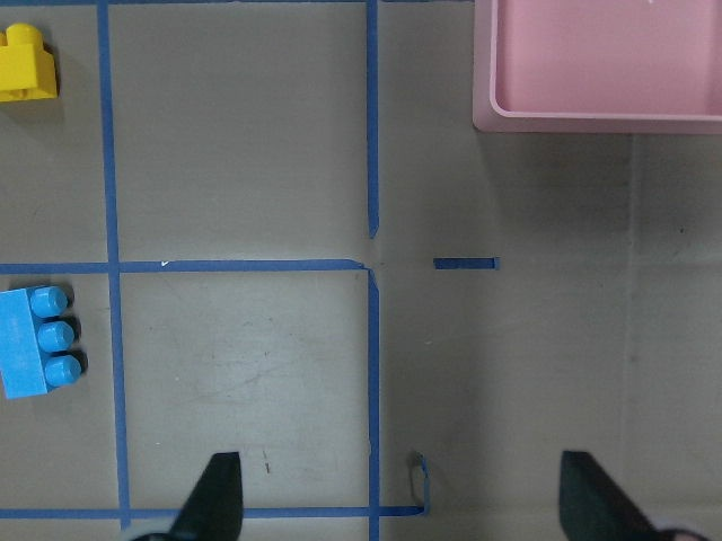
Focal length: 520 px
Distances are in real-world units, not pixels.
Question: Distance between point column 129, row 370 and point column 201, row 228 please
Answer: 15.1 cm

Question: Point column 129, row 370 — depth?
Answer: 49.2 cm

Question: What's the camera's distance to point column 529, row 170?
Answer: 47.7 cm

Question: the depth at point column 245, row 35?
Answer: 46.7 cm

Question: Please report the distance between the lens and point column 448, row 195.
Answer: 47.9 cm

